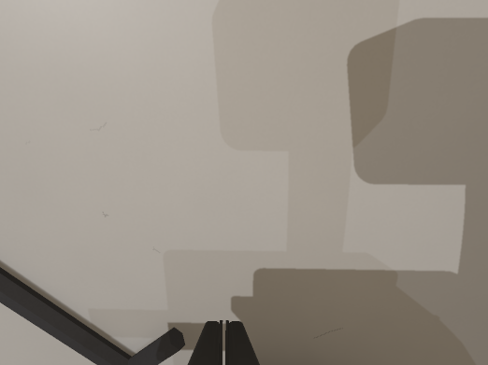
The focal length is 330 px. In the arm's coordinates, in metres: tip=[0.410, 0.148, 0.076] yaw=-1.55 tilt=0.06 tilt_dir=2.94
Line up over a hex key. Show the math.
Hex key: at (58, 317)
Spot straight below the gripper: (224, 293)
Gap right in the picture ~ -0.054 m
Gap up in the picture ~ -0.008 m
Picture right, in the arm's axes = (cos(yaw), sin(yaw)) = (cos(-1.55), sin(-1.55)) = (0.021, -1.000)
Picture up, in the arm's axes = (-sin(yaw), cos(yaw)) = (1.000, 0.021)
Move = gap right * picture right + gap up * picture up = -0.054 * (0.021, -1.000) + (-0.008) * (1.000, 0.021) = (-0.009, 0.054) m
Target = tip + move = (0.410, 0.148) + (-0.009, 0.054) = (0.401, 0.202) m
Length of the move = sqrt((-0.009)**2 + 0.054**2) = 0.055 m
Already lined up (within 0.02 m)? 0.055 >= 0.02, so no
